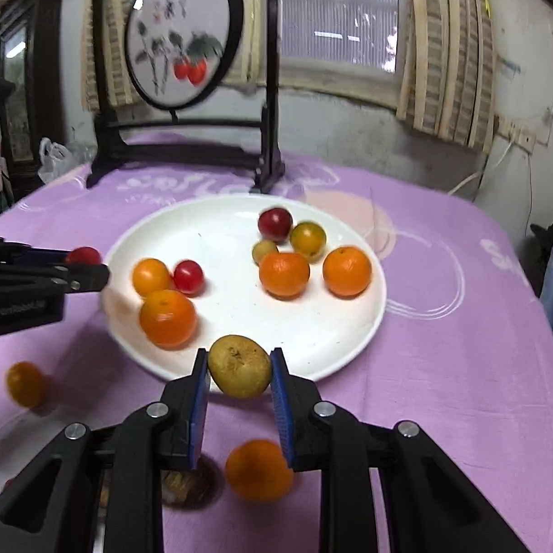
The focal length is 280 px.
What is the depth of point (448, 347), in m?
0.196
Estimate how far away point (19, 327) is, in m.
0.086
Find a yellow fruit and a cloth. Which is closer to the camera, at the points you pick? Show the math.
Yellow fruit: at (239, 365), depth ≈ 10.1 cm
Cloth: at (450, 375), depth ≈ 17.8 cm
Comparison: 10.1 < 17.8
Closer to the camera: yellow fruit
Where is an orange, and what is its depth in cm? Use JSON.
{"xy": [259, 469], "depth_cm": 12.3}
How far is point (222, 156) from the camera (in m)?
0.423
